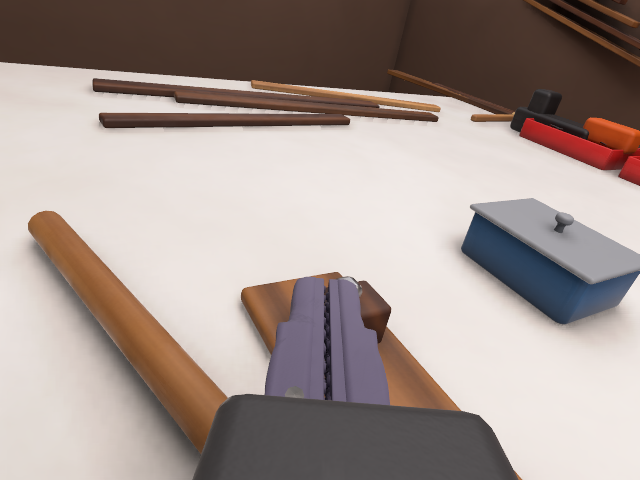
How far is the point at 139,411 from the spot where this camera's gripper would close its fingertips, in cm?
14.1

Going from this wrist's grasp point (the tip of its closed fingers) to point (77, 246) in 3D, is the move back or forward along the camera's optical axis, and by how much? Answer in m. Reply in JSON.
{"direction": "forward", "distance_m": 0.139}

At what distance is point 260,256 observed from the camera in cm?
38.7

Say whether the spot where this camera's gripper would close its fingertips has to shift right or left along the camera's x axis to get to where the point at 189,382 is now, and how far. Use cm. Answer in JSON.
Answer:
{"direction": "left", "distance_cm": 6.9}

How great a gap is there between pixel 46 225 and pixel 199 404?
0.704 feet

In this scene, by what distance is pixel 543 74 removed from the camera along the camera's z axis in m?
1.401

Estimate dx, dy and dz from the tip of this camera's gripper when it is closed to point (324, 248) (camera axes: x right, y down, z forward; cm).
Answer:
(0.3, -1.4, 25.1)

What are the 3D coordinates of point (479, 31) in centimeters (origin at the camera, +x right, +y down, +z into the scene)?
(60.3, -78.8, 159.5)

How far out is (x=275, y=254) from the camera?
394 millimetres

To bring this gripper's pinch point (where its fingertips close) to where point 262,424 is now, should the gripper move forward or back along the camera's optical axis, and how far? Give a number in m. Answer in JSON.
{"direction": "back", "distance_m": 0.124}

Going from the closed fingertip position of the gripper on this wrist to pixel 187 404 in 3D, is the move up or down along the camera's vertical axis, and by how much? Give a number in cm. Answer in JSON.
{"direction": "down", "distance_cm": 5.8}

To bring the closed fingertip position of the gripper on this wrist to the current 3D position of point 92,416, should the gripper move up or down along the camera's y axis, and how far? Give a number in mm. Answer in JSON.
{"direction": "down", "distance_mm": 72}

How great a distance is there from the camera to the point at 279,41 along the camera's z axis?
170.4 cm

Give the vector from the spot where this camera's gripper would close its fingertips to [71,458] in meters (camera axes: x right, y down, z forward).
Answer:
(-0.123, 0.084, 0.039)

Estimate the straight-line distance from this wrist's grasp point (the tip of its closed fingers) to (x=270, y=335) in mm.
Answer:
128

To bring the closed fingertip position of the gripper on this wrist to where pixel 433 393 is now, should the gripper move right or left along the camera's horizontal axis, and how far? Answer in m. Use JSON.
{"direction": "right", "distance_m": 0.069}

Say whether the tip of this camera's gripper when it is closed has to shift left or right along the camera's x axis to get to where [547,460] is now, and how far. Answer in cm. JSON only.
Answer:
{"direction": "right", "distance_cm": 13.4}

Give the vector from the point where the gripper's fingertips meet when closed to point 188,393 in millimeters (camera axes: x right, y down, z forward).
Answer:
(-68, 54, 44)
